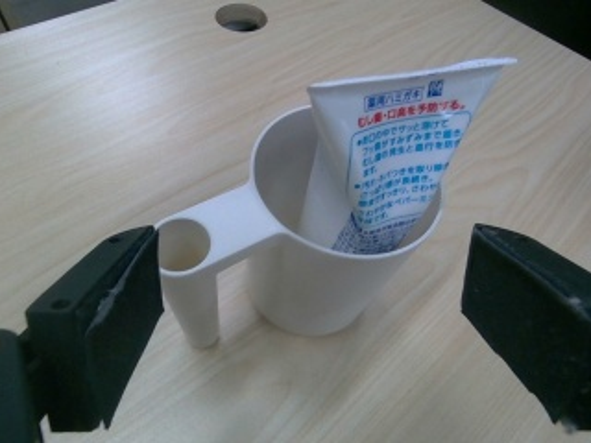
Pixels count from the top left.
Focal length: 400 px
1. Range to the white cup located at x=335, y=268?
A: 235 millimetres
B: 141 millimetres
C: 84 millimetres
B: 141 millimetres
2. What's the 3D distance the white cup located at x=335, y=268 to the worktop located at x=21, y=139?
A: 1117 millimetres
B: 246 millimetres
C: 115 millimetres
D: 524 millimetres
B: 246 millimetres
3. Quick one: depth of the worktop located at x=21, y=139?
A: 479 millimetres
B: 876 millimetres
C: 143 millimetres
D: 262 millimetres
D: 262 millimetres
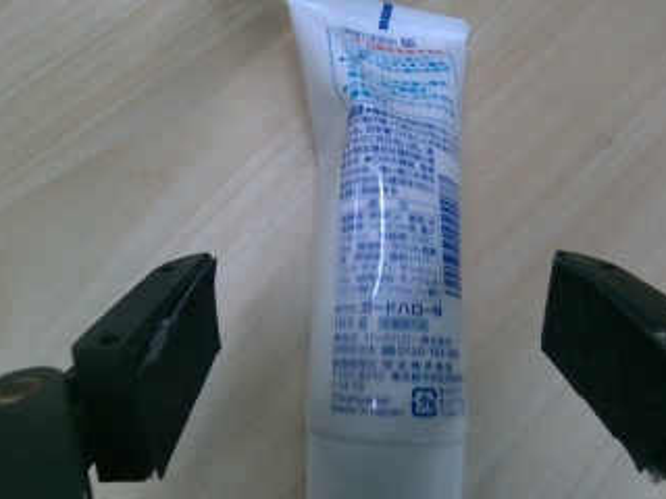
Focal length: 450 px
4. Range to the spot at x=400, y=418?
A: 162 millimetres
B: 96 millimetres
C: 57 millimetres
B: 96 millimetres
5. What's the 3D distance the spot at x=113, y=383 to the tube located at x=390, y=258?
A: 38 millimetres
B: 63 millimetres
B: 63 millimetres
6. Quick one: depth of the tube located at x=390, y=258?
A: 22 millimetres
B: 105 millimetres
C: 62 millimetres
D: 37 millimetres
B: 105 millimetres
